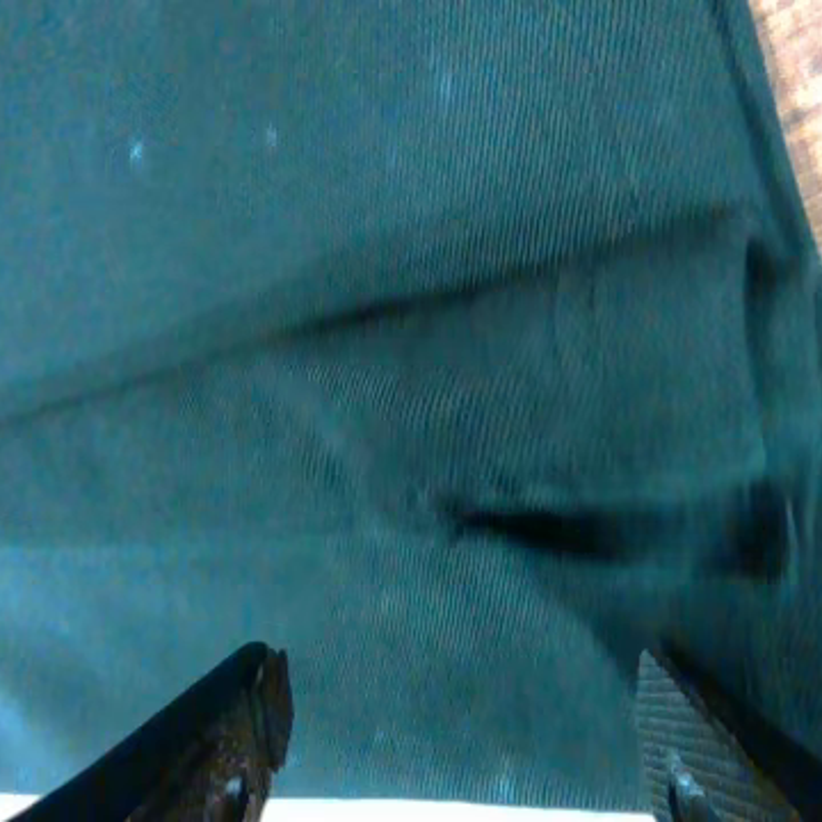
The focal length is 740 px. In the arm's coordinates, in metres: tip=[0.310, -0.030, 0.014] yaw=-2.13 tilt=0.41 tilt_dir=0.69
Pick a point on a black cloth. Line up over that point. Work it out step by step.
Black cloth: at (295, 332)
Spot straight below the gripper: (524, 585)
Error right in the image ≈ -0.042 m
Error up in the image ≈ 0.036 m
Image right, in the arm's axes = (cos(yaw), sin(yaw)) = (cos(-2.13), sin(-2.13)) = (-0.531, -0.848)
Image up, in the arm's axes = (-sin(yaw), cos(yaw)) = (0.848, -0.531)
Move = error right * image right + error up * image up = -0.042 * (-0.531, -0.848) + 0.036 * (0.848, -0.531) = (0.053, 0.017) m
Goal = tip + move = (0.310, -0.030) + (0.053, 0.017) = (0.363, -0.013) m
Length of the move = sqrt(0.053^2 + 0.017^2) = 0.056 m
Lined up to begin with (within 0.02 m)? 0.056 >= 0.02, so no
